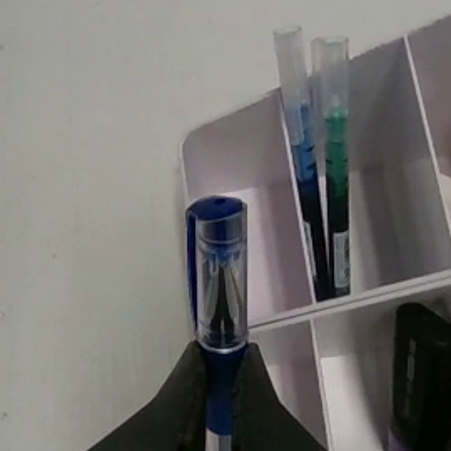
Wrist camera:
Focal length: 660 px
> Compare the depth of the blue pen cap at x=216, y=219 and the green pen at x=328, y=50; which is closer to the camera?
blue pen cap
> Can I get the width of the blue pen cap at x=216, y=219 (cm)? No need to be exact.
1
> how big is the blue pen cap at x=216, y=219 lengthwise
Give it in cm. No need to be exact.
3
